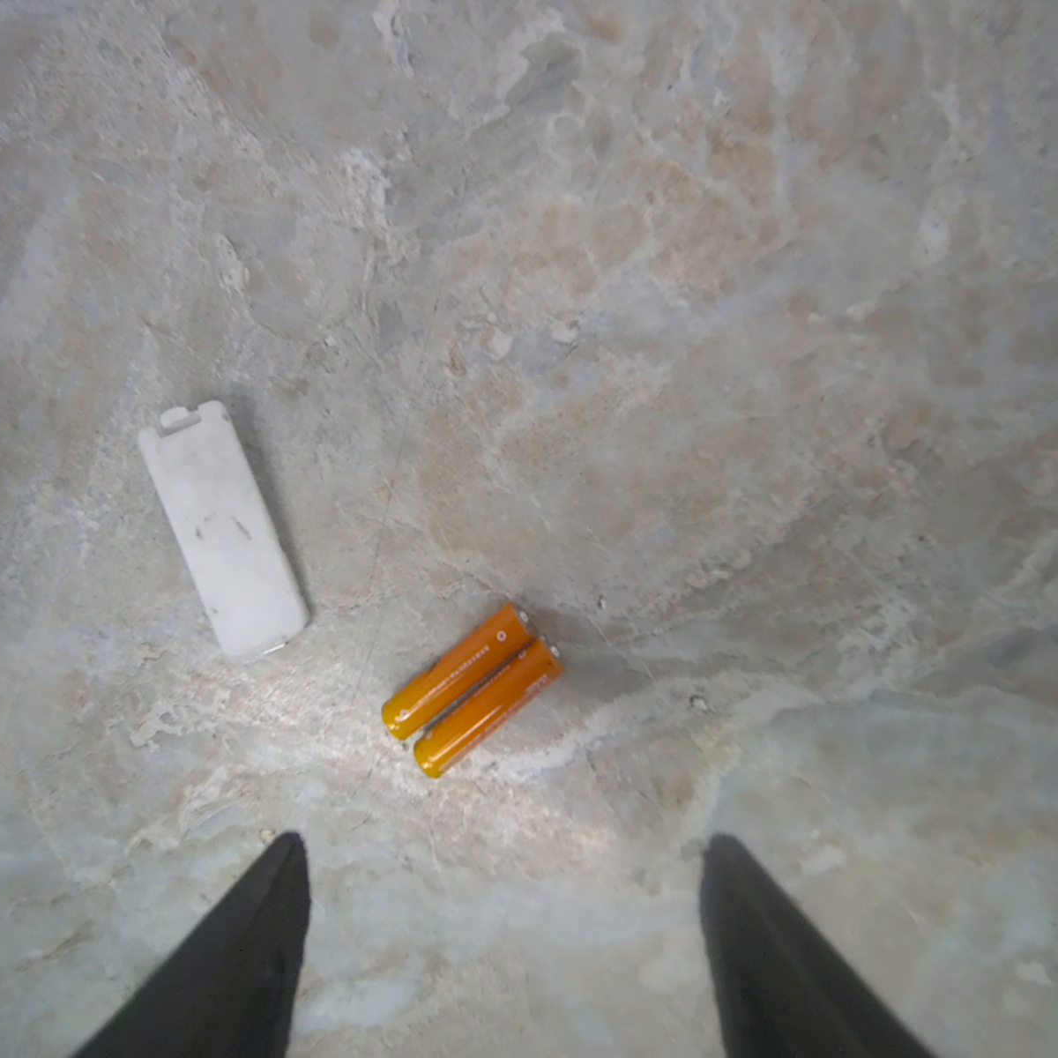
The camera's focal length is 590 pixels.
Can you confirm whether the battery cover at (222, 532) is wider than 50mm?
No.
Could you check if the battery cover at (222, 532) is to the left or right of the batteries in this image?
left
